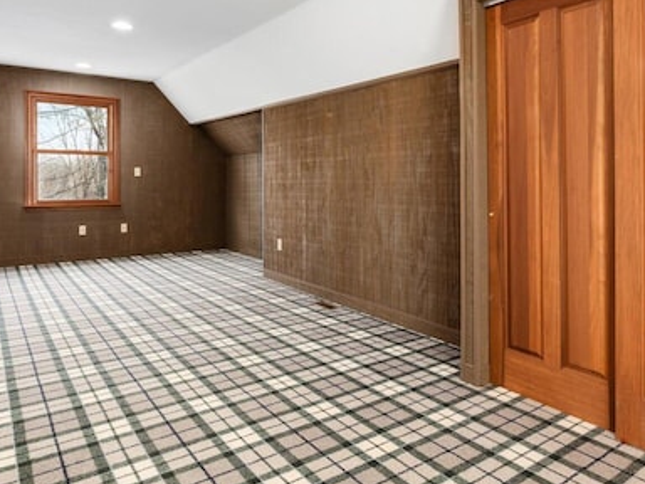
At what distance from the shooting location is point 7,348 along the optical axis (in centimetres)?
332

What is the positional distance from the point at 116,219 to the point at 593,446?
20.5 feet

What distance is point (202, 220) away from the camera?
7538 mm

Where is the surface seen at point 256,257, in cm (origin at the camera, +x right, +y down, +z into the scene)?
(-85, 20, 692)

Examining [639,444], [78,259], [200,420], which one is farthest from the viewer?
[78,259]

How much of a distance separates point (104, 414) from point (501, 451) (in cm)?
166

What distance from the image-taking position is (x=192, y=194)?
7.43m

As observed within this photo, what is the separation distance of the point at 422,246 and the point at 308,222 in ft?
4.99

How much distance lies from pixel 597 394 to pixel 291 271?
10.9ft

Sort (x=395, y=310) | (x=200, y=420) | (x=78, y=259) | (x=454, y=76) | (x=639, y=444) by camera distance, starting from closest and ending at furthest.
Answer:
1. (x=639, y=444)
2. (x=200, y=420)
3. (x=454, y=76)
4. (x=395, y=310)
5. (x=78, y=259)

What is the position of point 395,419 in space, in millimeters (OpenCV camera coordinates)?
(313, 746, 2251)

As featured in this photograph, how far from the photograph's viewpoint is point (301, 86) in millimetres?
4533

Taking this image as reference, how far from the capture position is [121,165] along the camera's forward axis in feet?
22.6

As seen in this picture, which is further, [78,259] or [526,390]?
[78,259]

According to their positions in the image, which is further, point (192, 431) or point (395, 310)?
point (395, 310)

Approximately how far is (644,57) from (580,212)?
0.64m

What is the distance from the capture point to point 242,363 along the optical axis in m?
2.98

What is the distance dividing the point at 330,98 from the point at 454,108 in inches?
55.9

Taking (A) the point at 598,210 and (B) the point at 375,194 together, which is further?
(B) the point at 375,194

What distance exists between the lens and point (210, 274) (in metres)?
5.78

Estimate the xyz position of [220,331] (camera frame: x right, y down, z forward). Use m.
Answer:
(-0.68, 0.60, 3.62)

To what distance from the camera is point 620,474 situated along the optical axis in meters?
1.77

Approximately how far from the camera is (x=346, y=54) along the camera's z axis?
12.5 feet
